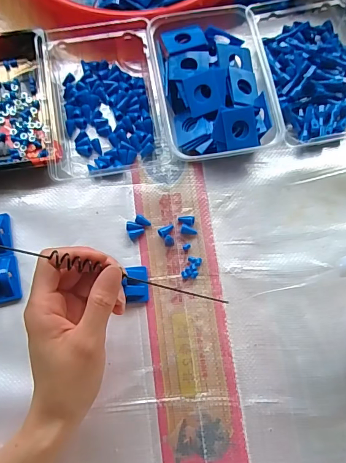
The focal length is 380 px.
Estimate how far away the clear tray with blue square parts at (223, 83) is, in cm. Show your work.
Endpoints: (195, 12), (231, 155)
Physical size ≈ 15.2 cm
Size in pixels = √((231 − 195)² + (155 − 12)²) = 147 px
Distance = focal length × physical size ÷ size in pixels = 380 × 15.2 ÷ 147 = 39.3 cm
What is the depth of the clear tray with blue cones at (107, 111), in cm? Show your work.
Endpoints: (105, 24), (105, 177)
Physical size ≈ 15.9 cm
Size in pixels = 177 − 24 = 153 px
Distance = focal length × physical size ÷ size in pixels = 380 × 15.9 ÷ 153 = 39.5 cm
